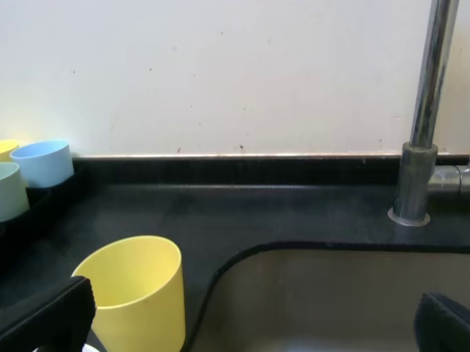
(1) By how much, and which way, is the yellow cup near [135, 289] off to the side of the gripper?
Solution: 3.9 inches left
(2) If the hand keeps moving straight where it points, how far until the fingertips are level with the tap near [426, 121]?
Solution: approximately 10.6 inches
(3) Where is the tap near [426, 121] left-right relative to the gripper fingers, and how far?
Solution: 6.9 inches right
